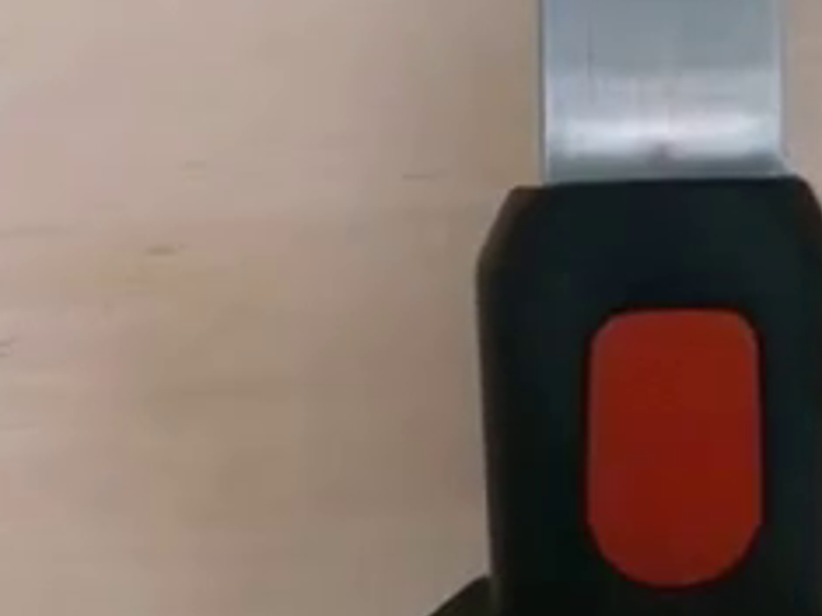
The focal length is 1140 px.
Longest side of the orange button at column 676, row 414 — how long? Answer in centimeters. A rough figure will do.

2 cm.

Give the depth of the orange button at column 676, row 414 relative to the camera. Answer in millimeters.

79 mm.

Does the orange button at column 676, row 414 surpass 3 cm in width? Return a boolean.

False

